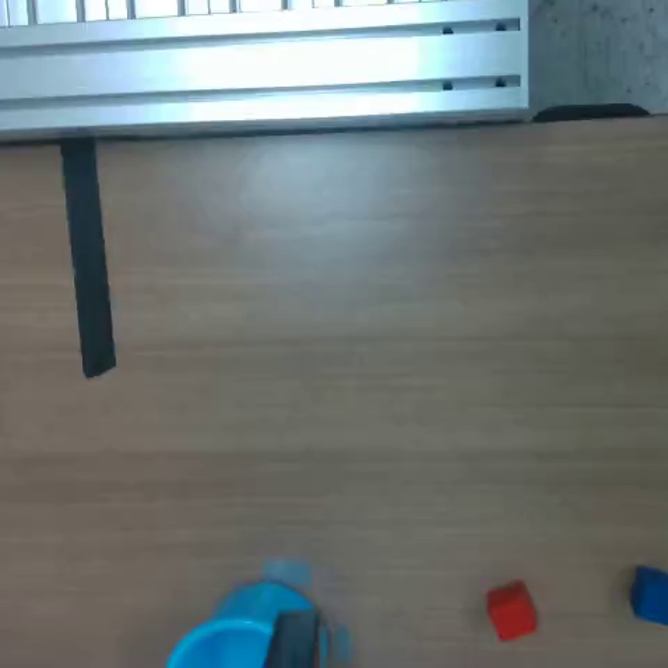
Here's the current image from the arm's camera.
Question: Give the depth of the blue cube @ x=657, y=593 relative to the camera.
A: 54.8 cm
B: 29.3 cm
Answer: A

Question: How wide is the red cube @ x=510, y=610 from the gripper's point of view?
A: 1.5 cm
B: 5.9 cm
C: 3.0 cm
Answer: C

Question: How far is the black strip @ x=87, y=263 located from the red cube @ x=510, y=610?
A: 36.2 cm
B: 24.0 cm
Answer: A

